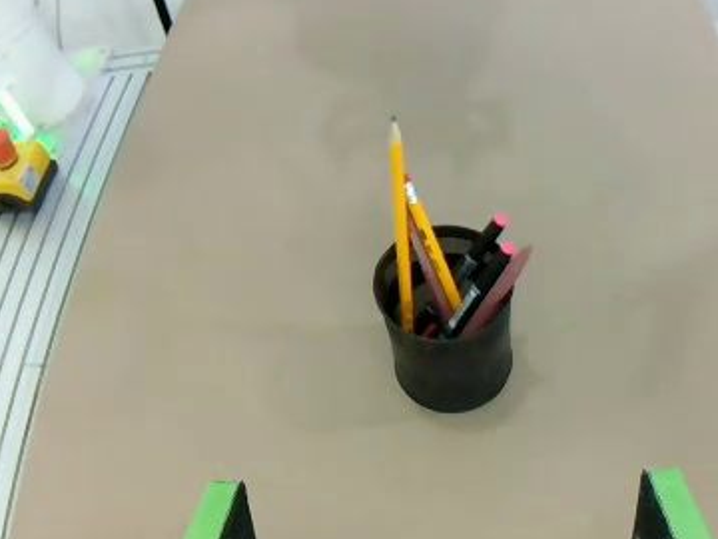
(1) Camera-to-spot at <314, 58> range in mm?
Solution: roughly 721 millimeters
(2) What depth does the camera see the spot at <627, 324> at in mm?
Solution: roughly 492 millimeters
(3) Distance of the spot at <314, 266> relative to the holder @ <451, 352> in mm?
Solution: roughly 187 millimeters
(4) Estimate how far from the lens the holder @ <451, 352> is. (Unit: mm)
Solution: roughly 410 millimeters
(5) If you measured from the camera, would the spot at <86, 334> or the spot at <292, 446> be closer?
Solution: the spot at <292, 446>
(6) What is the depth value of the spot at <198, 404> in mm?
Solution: roughly 512 millimeters
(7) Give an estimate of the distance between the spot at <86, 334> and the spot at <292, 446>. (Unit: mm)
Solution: roughly 208 millimeters
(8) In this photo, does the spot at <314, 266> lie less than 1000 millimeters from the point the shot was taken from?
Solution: yes
